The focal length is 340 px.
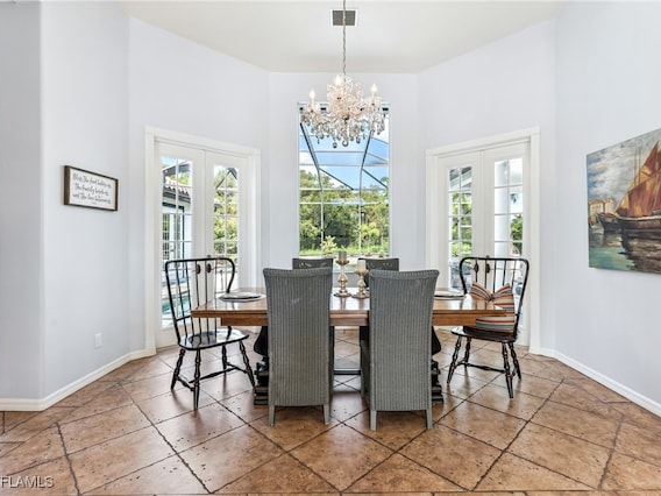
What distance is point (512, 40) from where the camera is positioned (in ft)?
11.8

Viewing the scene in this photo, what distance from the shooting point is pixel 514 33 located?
3.57m

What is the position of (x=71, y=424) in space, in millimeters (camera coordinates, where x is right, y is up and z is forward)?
(-1652, -1128, 2257)

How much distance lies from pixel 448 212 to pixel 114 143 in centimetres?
373

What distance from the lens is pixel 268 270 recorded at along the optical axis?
1986mm

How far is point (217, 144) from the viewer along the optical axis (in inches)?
160

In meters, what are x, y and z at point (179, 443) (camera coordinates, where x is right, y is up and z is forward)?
(-0.87, -1.13, 2.02)

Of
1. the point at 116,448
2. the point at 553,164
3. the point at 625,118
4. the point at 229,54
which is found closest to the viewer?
the point at 116,448

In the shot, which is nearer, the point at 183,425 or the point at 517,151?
the point at 183,425

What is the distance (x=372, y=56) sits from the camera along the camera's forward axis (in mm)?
4066

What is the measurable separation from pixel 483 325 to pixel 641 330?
107cm

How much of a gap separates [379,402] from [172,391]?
1663mm

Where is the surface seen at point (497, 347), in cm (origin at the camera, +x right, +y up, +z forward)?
(183, -109, 363)

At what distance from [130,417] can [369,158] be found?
3.94 meters

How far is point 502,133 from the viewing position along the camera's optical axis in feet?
12.1

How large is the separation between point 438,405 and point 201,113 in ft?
12.4

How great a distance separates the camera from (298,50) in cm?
400

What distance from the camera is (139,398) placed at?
2598 mm

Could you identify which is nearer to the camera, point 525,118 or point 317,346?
point 317,346

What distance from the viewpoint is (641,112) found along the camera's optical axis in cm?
232

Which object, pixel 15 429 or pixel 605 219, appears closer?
pixel 15 429

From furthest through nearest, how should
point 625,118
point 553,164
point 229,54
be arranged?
1. point 229,54
2. point 553,164
3. point 625,118

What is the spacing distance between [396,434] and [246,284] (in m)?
2.87
